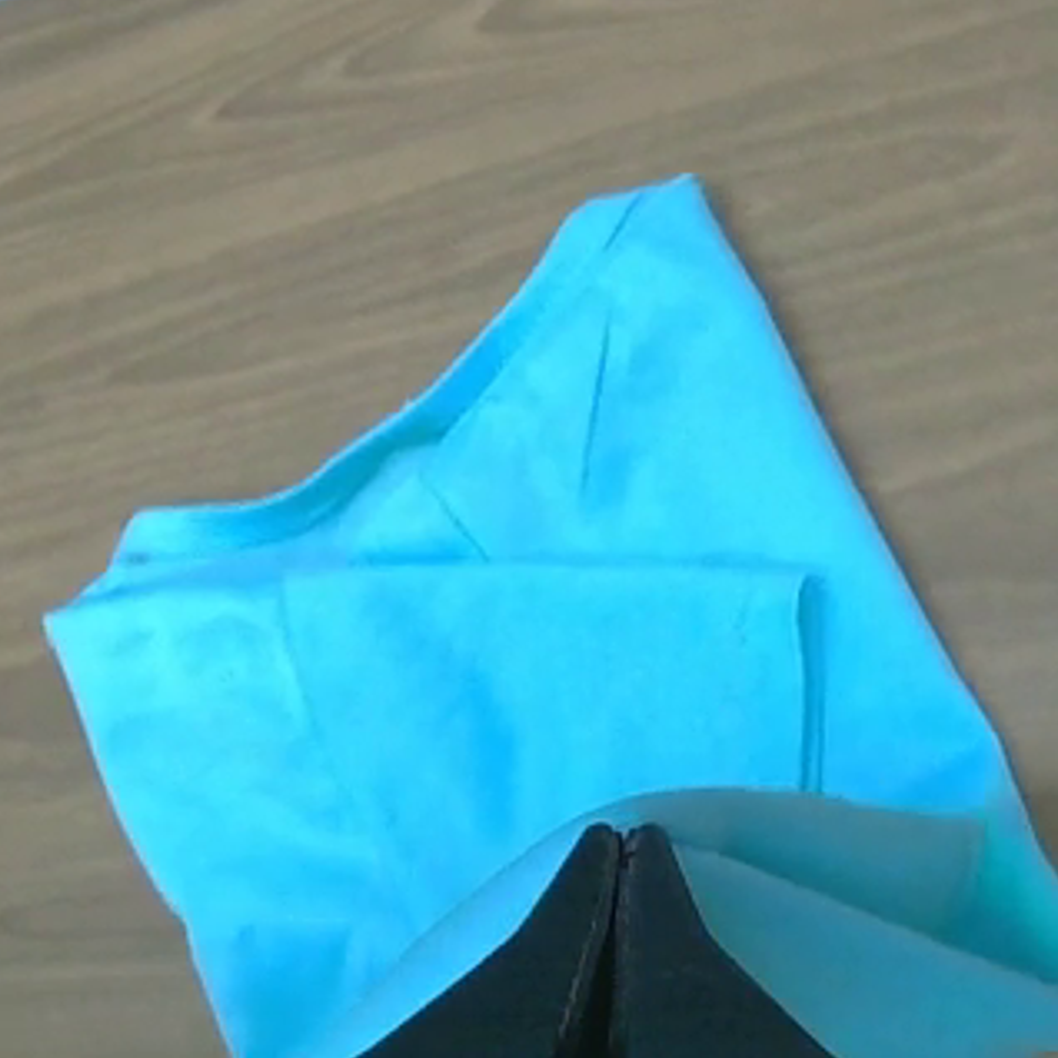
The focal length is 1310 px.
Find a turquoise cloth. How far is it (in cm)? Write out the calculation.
Pixel: (587, 593)
Edges: (193, 949), (911, 590)
Apparent size = sqrt((911 - 193)^2 + (949 - 590)^2) = 803 px
Actual size ≈ 22.1 cm
Depth = focal length * actual size / apparent size = 1310 * 22.1 / 803 = 36.1 cm
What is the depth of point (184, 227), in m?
0.402
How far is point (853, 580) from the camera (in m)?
0.318
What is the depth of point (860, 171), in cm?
33.3
